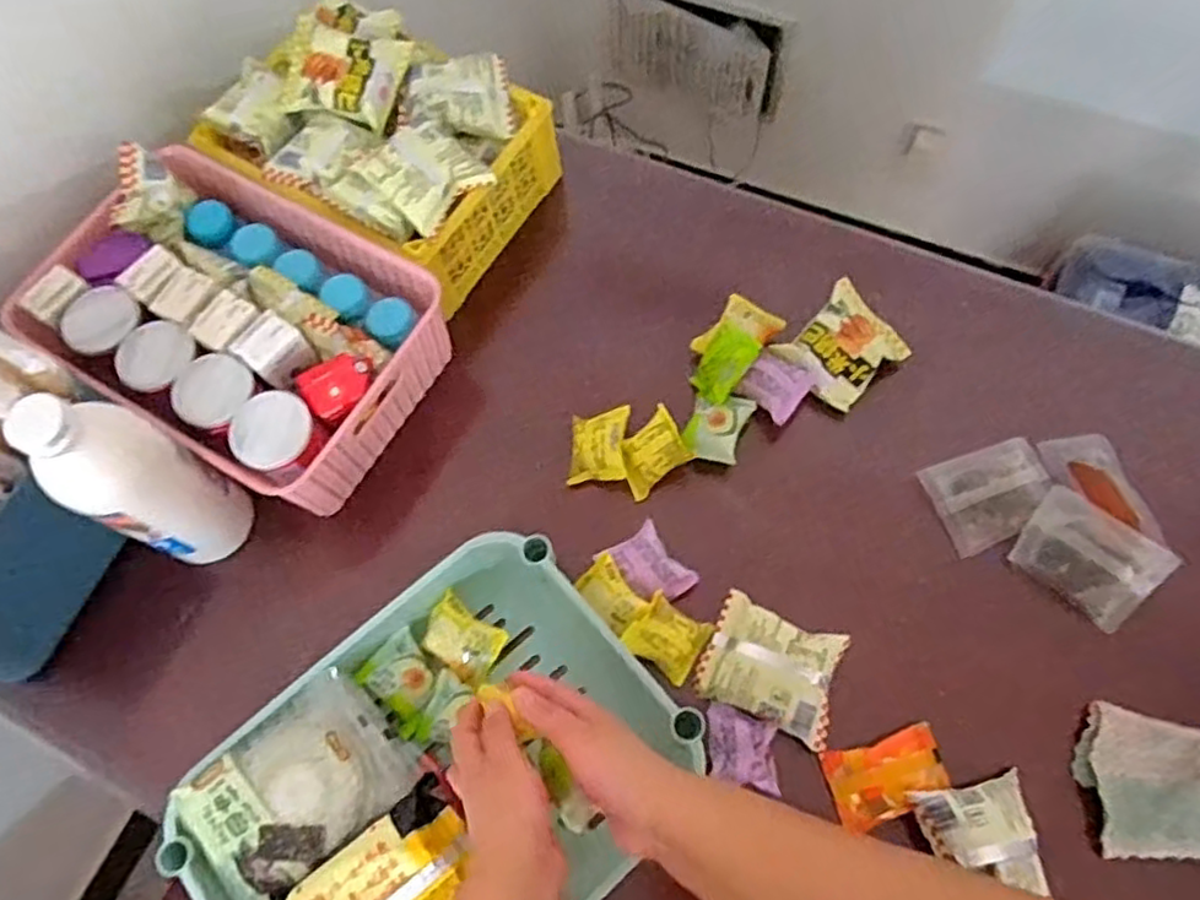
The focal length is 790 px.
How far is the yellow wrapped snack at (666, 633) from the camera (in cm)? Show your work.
Edges: (633, 617), (698, 661)
Physical size ≈ 6.5 cm
Apparent size = √((698 − 633)² + (661 − 617)²) = 78 px
Distance from the camera = focal length × physical size ÷ apparent size = 790 × 6.5 ÷ 78 = 65.8 cm
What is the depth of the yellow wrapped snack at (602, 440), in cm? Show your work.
Edges: (616, 407), (616, 482)
Physical size ≈ 6.9 cm
Apparent size = 482 − 407 = 75 px
Distance from the camera = focal length × physical size ÷ apparent size = 790 × 6.9 ÷ 75 = 72.7 cm
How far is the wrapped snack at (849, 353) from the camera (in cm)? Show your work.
Edges: (814, 396), (889, 324)
Physical size ≈ 9.6 cm
Apparent size = √((889 − 814)² + (396 − 324)²) = 104 px
Distance from the camera = focal length × physical size ÷ apparent size = 790 × 9.6 ÷ 104 = 72.9 cm
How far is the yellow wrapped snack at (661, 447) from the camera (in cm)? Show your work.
Edges: (663, 403), (637, 502)
Physical size ≈ 9.2 cm
Apparent size = √((663 − 637)² + (502 − 403)²) = 102 px
Distance from the camera = focal length × physical size ÷ apparent size = 790 × 9.2 ÷ 102 = 71.3 cm
